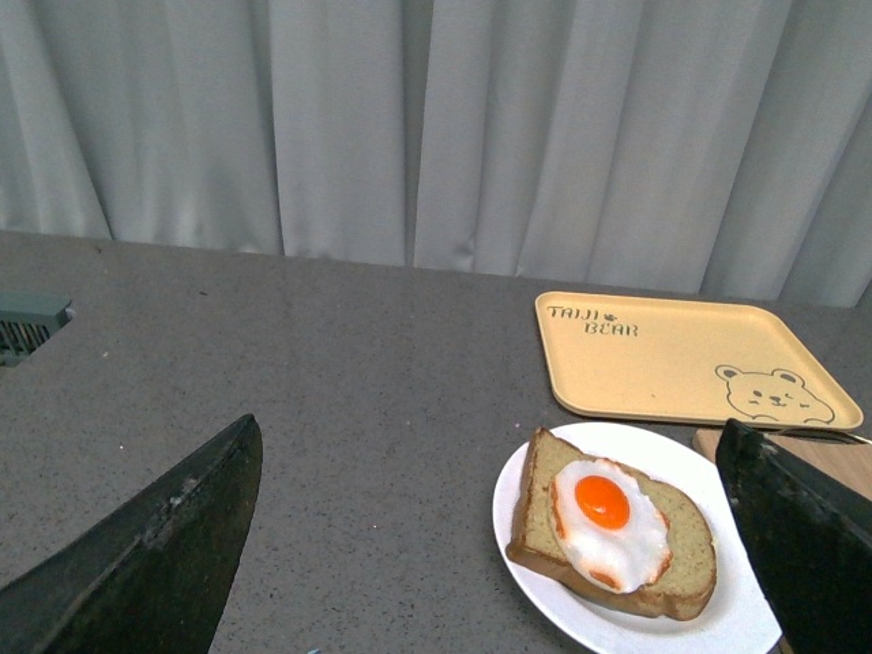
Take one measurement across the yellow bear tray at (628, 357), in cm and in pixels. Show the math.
Actual span ≈ 31.5 cm
Edge pixels: (546, 352), (826, 371)
Span in pixels = √((826 - 546)² + (371 - 352)²) = 281 px
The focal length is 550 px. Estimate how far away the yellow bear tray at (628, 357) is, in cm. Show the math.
Depth = focal length × actual span / span in pixels = 550 × 31.5 / 281 = 61.7 cm
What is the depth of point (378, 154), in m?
0.675
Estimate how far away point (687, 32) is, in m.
0.572
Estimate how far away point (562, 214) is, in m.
0.693
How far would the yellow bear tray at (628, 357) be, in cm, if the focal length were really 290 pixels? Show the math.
Depth = focal length × actual span / span in pixels = 290 × 31.5 / 281 = 32.5 cm
